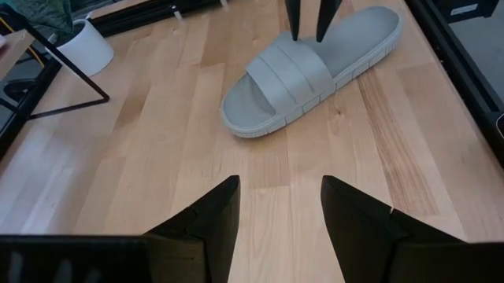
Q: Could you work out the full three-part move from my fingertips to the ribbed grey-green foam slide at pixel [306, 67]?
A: 0.047 m right; 0.040 m up; 0.198 m forward
